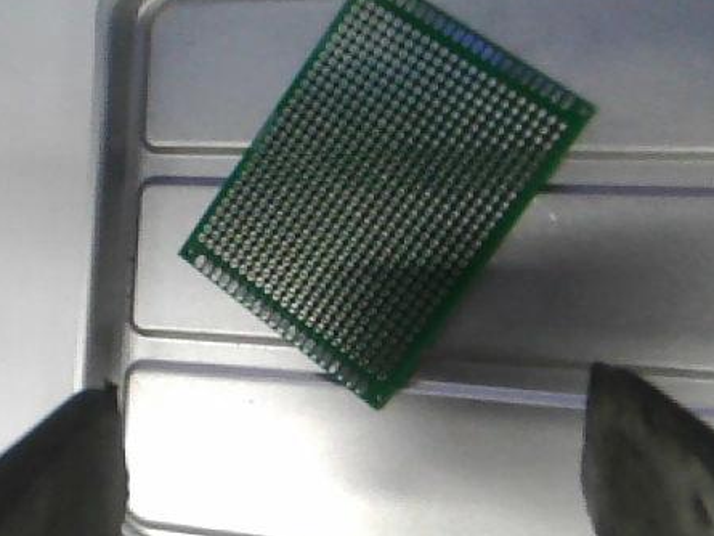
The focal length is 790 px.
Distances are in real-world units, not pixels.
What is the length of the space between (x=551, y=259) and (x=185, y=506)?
0.331ft

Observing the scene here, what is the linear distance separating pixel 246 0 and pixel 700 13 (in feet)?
0.328

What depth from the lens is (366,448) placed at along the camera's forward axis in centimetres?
17.8

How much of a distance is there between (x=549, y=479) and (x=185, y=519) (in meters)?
0.083

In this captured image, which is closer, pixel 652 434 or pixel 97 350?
pixel 652 434

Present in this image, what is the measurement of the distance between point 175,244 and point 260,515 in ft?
0.215

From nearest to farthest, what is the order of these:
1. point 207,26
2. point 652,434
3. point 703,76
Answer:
point 652,434, point 703,76, point 207,26

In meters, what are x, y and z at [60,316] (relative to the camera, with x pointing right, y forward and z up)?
(-0.074, 0.197, -0.012)

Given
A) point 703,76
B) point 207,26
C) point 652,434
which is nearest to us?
point 652,434

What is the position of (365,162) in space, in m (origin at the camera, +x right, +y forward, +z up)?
(0.002, 0.177, 0.024)

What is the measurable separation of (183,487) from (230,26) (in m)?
0.109

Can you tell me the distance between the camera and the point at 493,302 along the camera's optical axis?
0.564ft

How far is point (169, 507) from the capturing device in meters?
0.188

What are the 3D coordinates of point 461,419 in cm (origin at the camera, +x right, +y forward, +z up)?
(2.2, 17.3, -3.3)

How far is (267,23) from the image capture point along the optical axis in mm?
183

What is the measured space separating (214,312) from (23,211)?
0.193ft

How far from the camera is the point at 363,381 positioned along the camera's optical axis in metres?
0.177

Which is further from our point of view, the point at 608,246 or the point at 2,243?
the point at 2,243

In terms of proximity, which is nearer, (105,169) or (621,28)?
(621,28)

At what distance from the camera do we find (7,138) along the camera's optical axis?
201mm

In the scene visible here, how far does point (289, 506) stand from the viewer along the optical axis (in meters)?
0.182

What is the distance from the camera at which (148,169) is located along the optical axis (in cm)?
18.9

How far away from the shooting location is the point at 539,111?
0.169m
